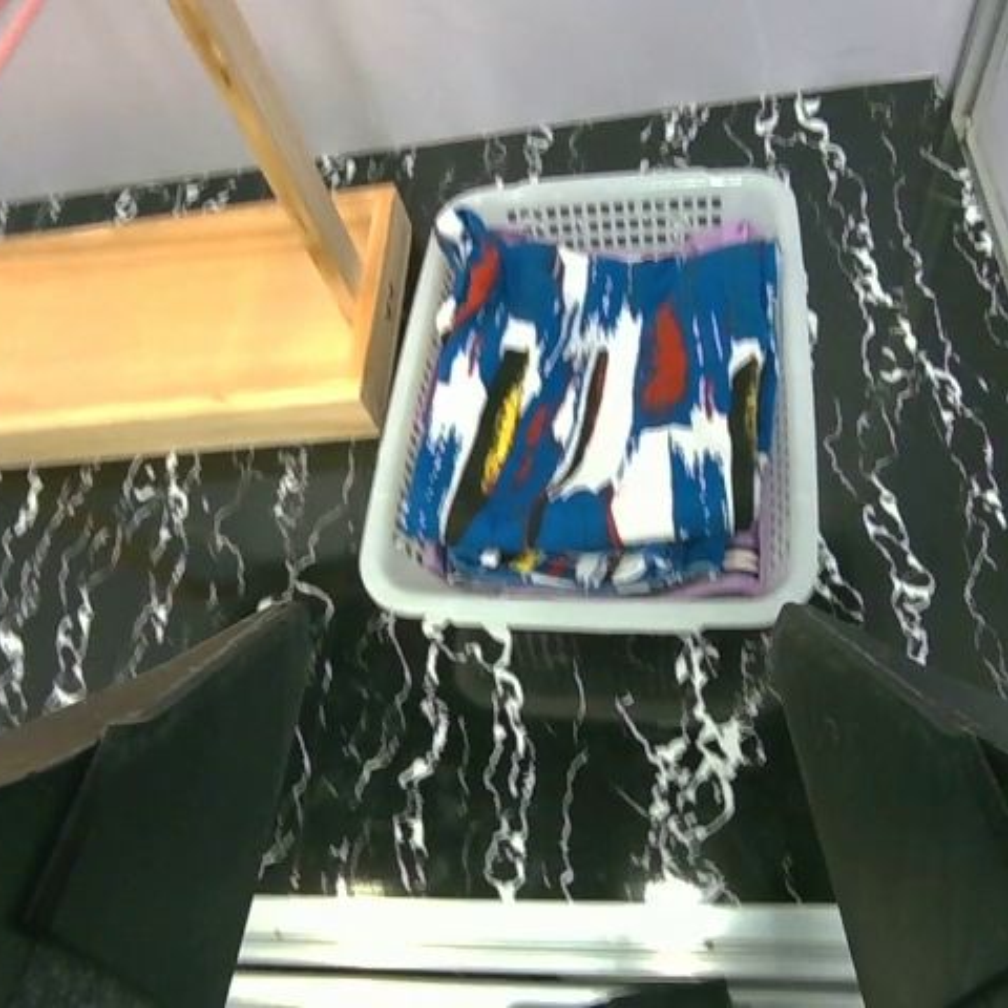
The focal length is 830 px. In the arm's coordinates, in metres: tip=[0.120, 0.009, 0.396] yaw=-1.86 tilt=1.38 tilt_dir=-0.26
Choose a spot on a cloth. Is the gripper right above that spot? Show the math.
Cloth: at (597, 429)
Going straight down, the gripper lands at: (663, 861)
Offset right in the picture ≈ -0.019 m
Offset up in the picture ≈ 0.252 m
Picture right, in the arm's axes = (cos(yaw), sin(yaw)) = (cos(-1.86), sin(-1.86)) = (-0.285, -0.958)
Picture up, in the arm's axes = (-sin(yaw), cos(yaw)) = (0.958, -0.285)
Move = offset right × picture right + offset up × picture up = -0.019 × (-0.285, -0.958) + 0.252 × (0.958, -0.285) = (0.247, -0.054) m
New position = tip + move = (0.120, 0.009) + (0.247, -0.054) = (0.367, -0.045) m
Length of the move = √(0.247² + (-0.054)²) = 0.253 m
Lined up (within 0.02 m)? 0.253 ≥ 0.02, so no
